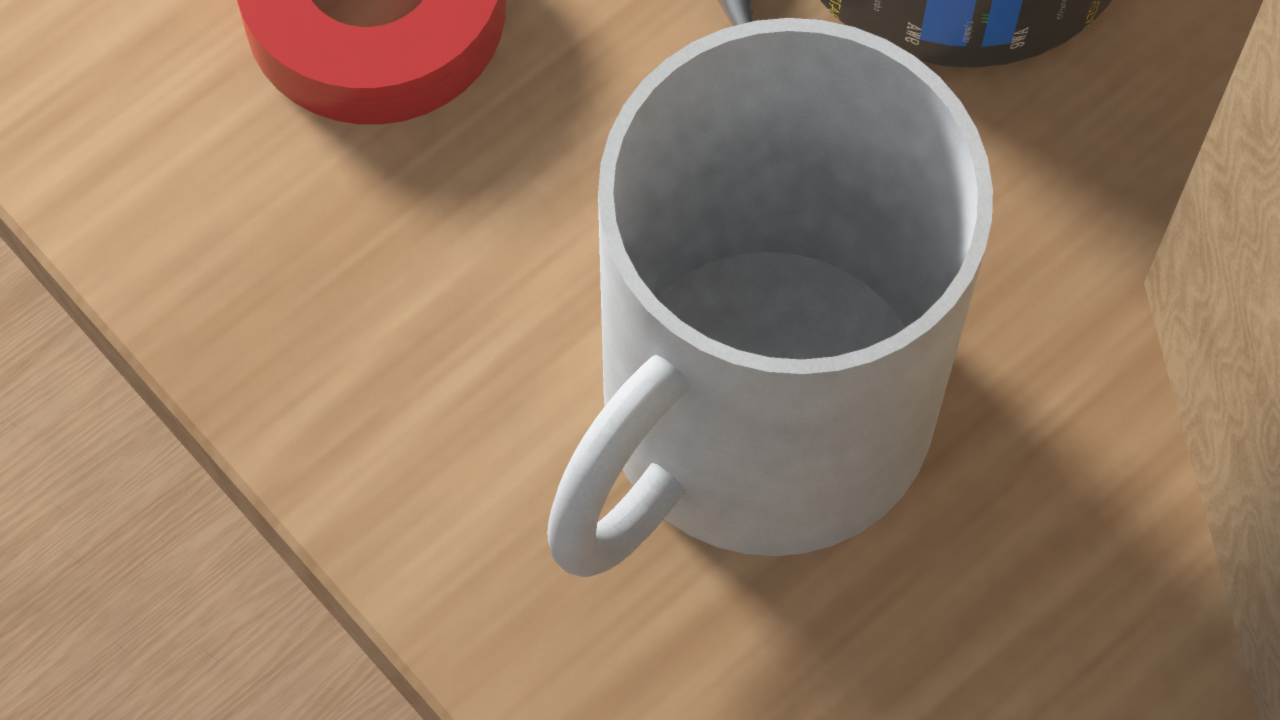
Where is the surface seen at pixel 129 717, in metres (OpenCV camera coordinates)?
(-0.251, 0.176, 1.343)

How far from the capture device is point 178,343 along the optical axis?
2.123ft

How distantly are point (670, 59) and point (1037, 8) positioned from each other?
0.433ft

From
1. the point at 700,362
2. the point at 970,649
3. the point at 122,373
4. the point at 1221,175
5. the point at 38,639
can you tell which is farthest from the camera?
the point at 38,639

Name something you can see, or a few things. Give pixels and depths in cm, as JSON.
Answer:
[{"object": "mug", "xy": [774, 254], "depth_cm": 65.2}]

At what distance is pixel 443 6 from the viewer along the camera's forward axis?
66.0 centimetres

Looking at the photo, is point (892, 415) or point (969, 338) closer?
point (892, 415)

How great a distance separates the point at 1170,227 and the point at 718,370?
0.143 m

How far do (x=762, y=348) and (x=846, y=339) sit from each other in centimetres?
2.0

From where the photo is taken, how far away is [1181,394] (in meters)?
0.636

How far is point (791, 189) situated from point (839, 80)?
0.055m

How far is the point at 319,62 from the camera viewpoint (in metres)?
0.654

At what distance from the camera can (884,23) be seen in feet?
2.166

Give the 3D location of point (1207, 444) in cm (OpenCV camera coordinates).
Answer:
(12.9, 1.9, 62.0)

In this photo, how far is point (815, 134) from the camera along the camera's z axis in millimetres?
594

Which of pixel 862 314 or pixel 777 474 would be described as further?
pixel 862 314

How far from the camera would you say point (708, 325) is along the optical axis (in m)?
0.645

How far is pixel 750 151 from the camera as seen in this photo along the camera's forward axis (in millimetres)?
602
